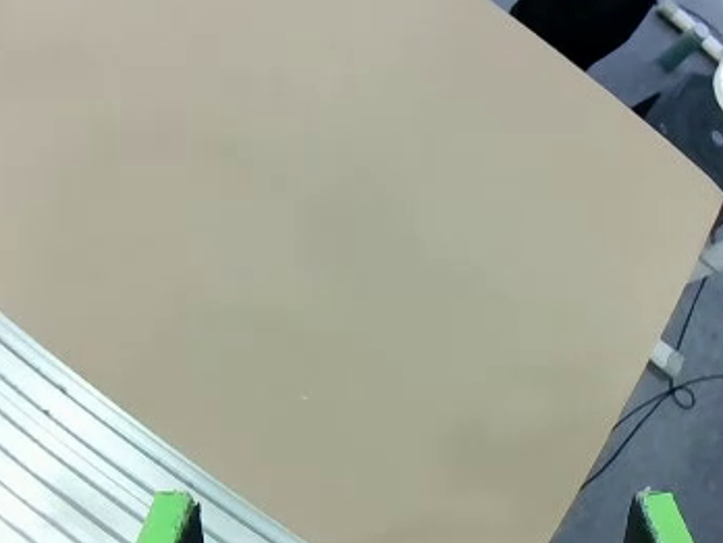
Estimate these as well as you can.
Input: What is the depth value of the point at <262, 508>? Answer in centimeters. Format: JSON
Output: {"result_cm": 63.1}
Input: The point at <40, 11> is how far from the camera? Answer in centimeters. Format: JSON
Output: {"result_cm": 71.3}
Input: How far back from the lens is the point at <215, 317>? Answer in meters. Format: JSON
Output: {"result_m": 0.669}
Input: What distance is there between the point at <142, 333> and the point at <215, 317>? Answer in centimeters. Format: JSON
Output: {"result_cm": 6.7}
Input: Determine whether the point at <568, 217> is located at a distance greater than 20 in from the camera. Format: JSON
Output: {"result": true}
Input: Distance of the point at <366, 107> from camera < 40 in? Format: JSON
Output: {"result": true}
